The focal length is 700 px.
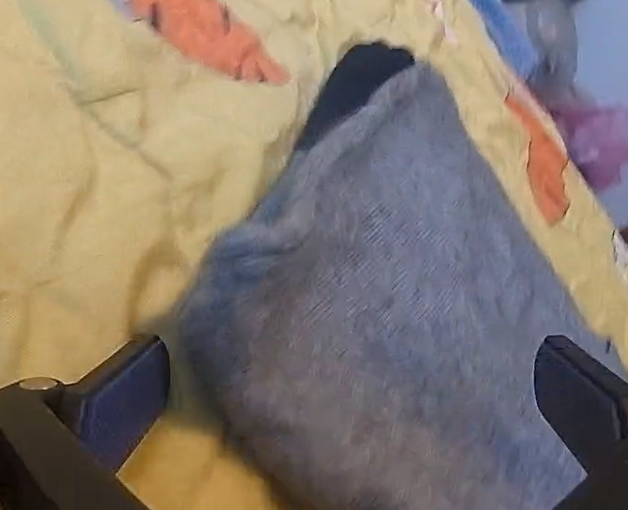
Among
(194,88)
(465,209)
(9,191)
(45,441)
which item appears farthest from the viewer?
(465,209)

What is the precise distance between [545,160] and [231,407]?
455 millimetres

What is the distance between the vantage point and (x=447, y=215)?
0.273 m

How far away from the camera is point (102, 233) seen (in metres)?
0.160

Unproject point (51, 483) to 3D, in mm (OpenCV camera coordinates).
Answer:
(-31, 27, 74)

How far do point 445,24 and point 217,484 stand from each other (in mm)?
414

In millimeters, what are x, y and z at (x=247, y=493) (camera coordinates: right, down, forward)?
(-16, 57, 158)

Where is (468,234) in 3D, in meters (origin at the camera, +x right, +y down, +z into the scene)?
(0.063, -0.008, 0.279)

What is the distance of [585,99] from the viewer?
2032mm

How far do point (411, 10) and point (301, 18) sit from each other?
15.7 cm

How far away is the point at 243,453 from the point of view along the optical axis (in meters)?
0.163

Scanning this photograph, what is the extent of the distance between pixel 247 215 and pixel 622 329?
0.422m

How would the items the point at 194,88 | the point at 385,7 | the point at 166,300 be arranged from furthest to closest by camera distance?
the point at 385,7 > the point at 194,88 > the point at 166,300

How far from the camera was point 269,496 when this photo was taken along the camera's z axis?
16.3 centimetres

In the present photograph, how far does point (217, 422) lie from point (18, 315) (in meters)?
0.055

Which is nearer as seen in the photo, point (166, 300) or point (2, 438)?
point (2, 438)

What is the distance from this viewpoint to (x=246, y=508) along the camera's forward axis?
6.09 inches

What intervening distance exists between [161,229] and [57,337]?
49 millimetres

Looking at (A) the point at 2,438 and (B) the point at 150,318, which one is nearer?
(A) the point at 2,438

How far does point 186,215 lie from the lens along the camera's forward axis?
18.8 cm

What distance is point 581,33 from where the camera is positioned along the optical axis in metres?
2.102

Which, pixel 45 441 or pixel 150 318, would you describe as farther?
pixel 150 318

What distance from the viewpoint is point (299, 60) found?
0.288 meters
